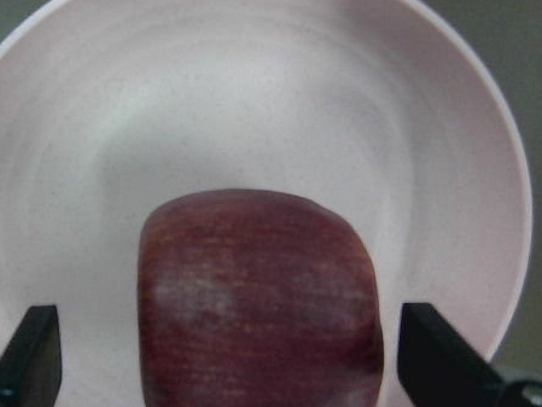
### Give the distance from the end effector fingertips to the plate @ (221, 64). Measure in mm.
About 84mm

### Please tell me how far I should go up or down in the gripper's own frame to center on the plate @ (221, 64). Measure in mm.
Up: 70mm

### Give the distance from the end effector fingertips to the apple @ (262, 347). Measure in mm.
About 27mm

